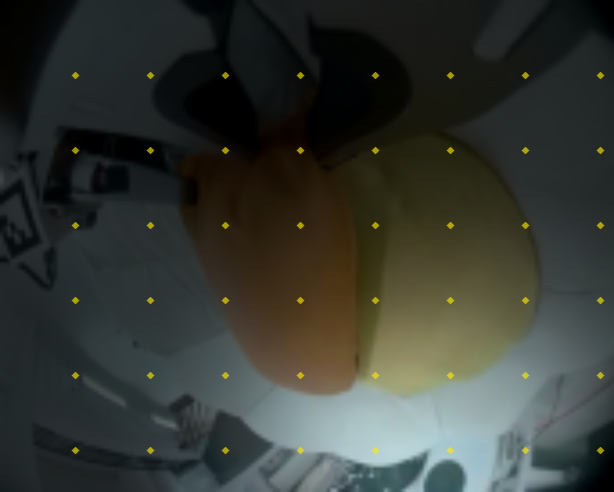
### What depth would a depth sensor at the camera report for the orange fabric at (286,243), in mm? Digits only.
104

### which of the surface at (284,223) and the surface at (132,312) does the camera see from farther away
surface at (132,312)

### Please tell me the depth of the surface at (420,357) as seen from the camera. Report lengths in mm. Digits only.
171

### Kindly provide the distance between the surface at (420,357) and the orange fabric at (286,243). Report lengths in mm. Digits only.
211

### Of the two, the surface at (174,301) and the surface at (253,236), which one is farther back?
surface at (174,301)

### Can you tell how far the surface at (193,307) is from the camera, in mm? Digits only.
255

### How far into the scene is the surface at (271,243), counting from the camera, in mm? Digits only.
104

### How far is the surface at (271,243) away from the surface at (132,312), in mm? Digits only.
346

